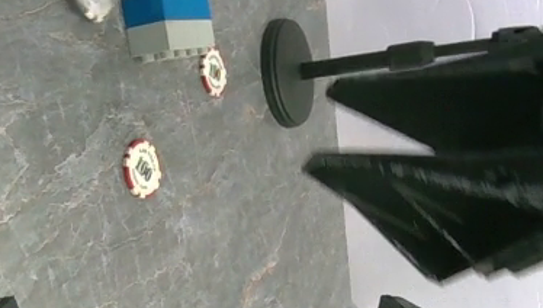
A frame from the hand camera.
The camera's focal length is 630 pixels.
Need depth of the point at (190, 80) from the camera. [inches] Looks like 20 inches.
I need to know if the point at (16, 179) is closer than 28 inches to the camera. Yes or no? Yes.
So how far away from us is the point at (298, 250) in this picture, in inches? I'd estimate 27 inches.
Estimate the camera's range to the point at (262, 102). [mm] That's 622 millimeters.
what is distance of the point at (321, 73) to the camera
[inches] Around 26 inches.
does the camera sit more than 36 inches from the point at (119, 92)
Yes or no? No.
